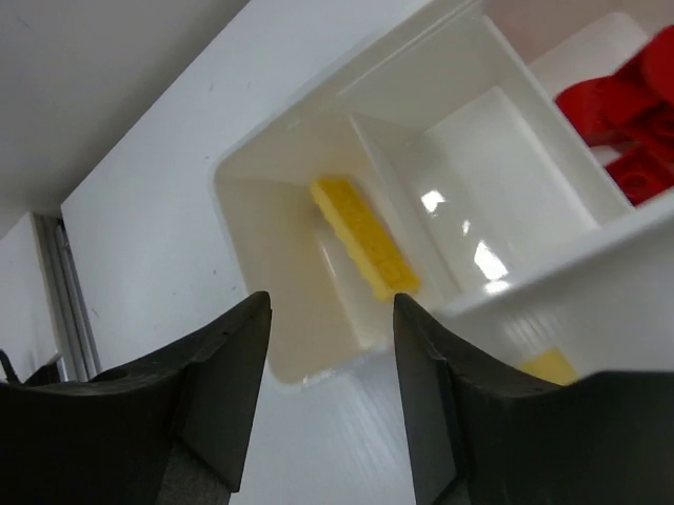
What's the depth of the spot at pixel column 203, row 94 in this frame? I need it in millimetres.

399 mm

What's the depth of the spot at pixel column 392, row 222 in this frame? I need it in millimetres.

279 mm

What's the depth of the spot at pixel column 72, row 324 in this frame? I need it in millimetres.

422 mm

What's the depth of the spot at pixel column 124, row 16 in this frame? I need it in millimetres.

378 mm

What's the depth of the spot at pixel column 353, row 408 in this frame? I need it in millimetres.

272 mm

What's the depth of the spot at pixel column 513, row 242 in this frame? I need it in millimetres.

243 mm

